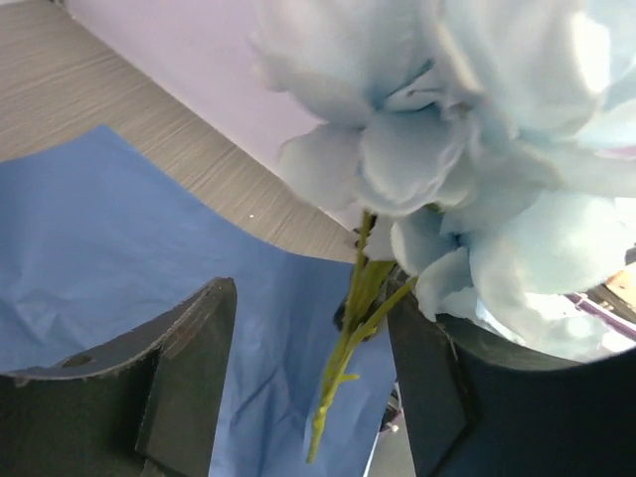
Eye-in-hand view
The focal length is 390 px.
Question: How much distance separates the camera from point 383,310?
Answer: Approximately 148 millimeters.

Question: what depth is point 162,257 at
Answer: Around 507 millimeters.

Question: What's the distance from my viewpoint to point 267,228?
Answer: I'd say 629 millimeters.

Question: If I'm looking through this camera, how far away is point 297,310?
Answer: Depth: 511 millimeters.

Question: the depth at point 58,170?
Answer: Roughly 493 millimeters from the viewpoint.

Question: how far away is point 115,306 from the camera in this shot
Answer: 448 millimeters, roughly.

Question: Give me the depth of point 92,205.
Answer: Approximately 495 millimeters.

